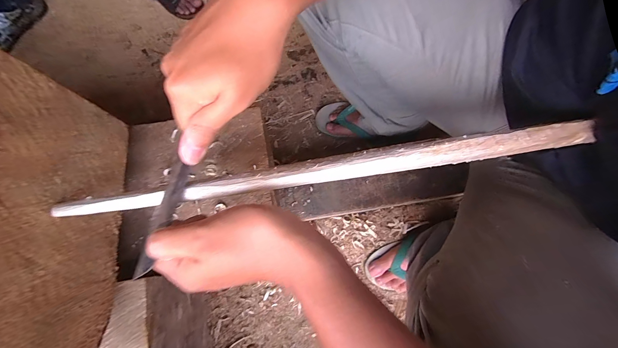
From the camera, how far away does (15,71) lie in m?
0.20

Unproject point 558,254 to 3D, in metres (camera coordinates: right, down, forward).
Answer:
(0.226, 0.073, 0.240)

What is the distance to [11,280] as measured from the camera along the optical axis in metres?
0.18

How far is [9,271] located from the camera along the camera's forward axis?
6.99 inches

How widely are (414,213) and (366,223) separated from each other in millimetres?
121

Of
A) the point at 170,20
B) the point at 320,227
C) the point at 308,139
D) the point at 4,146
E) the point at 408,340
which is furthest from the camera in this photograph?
the point at 170,20

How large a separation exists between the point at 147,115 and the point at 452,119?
2.399ft

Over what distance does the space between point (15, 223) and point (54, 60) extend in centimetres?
94.0

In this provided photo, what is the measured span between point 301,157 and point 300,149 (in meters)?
0.02

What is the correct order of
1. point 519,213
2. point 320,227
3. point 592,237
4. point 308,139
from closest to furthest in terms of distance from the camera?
point 592,237, point 519,213, point 320,227, point 308,139

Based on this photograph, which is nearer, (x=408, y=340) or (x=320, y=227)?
(x=408, y=340)

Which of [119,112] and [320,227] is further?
[119,112]

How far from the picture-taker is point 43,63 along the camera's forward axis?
810 mm

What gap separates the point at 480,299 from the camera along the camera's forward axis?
0.23 m

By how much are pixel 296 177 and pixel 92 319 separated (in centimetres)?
21.2

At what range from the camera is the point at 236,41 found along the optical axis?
187 millimetres

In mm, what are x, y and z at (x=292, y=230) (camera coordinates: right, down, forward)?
(-11, 38, 178)

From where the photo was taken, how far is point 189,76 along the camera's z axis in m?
0.19

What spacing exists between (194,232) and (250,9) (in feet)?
0.51

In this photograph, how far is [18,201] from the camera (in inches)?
7.50

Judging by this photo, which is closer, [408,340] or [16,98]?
[408,340]

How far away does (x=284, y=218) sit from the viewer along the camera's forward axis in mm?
183

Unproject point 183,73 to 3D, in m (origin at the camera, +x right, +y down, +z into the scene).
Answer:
(-0.091, -0.073, 0.193)
